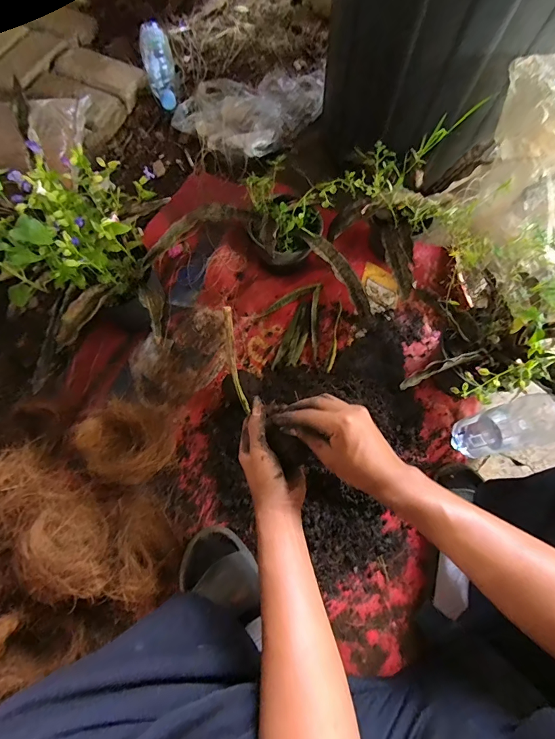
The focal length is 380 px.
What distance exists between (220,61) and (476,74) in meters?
0.674

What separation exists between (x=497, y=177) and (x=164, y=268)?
24.99 inches

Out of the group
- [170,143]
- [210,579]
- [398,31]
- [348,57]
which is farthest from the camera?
[170,143]

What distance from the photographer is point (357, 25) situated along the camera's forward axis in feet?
1.992

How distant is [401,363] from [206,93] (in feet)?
2.507

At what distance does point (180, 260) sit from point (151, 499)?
460mm

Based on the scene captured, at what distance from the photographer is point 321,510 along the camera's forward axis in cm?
58.3

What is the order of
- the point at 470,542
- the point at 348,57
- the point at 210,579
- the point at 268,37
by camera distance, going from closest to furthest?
1. the point at 470,542
2. the point at 210,579
3. the point at 348,57
4. the point at 268,37

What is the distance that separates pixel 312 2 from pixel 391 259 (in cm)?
88.8

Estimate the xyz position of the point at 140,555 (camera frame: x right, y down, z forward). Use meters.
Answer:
(-0.187, 0.254, 0.511)

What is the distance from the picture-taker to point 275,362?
26.80 inches

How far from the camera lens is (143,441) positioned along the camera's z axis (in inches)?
23.39

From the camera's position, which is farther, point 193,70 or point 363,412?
point 193,70

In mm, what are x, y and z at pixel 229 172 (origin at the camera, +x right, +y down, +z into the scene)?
(-108, -447, 850)

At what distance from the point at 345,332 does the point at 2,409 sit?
2.116 ft

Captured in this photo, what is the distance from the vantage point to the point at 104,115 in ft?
2.704

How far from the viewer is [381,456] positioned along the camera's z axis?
0.368 meters

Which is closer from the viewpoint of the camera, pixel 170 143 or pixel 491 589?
pixel 491 589

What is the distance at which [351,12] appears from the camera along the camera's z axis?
60.0 centimetres

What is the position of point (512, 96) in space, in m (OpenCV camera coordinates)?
(0.344, -0.401, 0.551)

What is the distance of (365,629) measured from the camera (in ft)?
1.792

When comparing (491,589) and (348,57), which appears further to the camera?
(348,57)

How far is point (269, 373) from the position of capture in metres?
0.682
